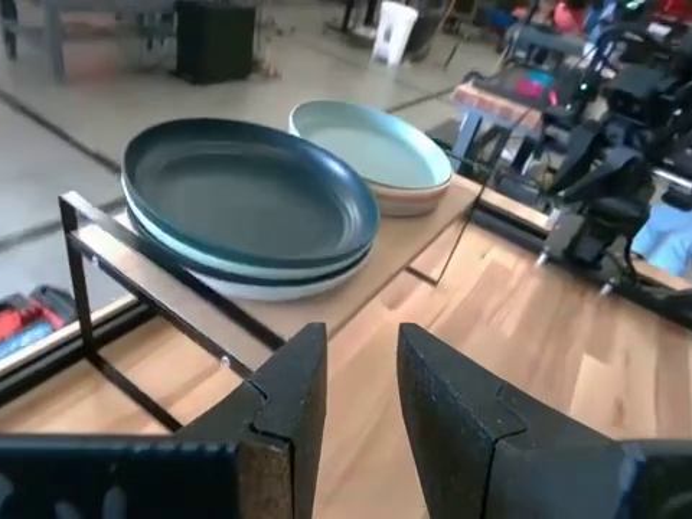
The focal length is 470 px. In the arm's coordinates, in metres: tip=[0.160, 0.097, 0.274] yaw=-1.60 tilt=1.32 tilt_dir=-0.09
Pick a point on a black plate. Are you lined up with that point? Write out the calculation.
Black plate: pixel (238, 188)
Spot straight below the gripper: below the image
Offset right in the image ≈ -0.062 m
Offset up in the image ≈ 0.273 m
Image right, in the arm's axes = (cos(yaw), sin(yaw)) = (cos(-1.60), sin(-1.60)) = (-0.029, -1.000)
Image up, in the arm's axes = (-sin(yaw), cos(yaw)) = (1.000, -0.029)
Move = offset right × image right + offset up × image up = -0.062 × (-0.029, -1.000) + 0.273 × (1.000, -0.029) = (0.275, 0.054) m
Goal = tip + move = (0.160, 0.097) + (0.275, 0.054) = (0.435, 0.151) m
Distance to move = √(0.275² + 0.054²) = 0.280 m
Lined up (within 0.02 m)? 0.280 ≥ 0.02, so no
